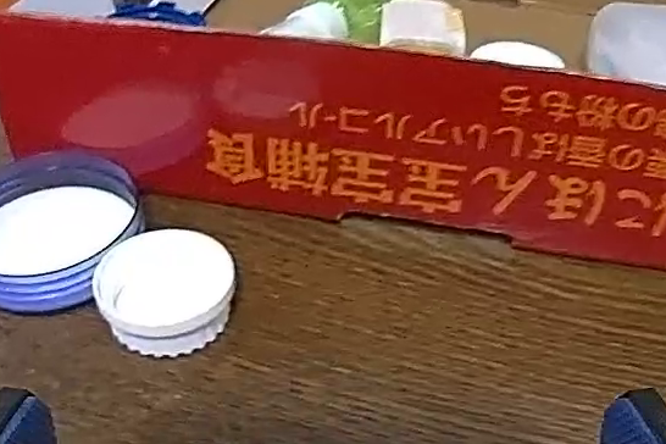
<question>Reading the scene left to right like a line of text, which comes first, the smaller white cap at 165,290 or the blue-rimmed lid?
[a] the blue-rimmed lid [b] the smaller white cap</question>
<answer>a</answer>
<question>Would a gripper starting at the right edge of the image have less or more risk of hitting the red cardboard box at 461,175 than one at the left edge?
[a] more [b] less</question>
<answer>a</answer>
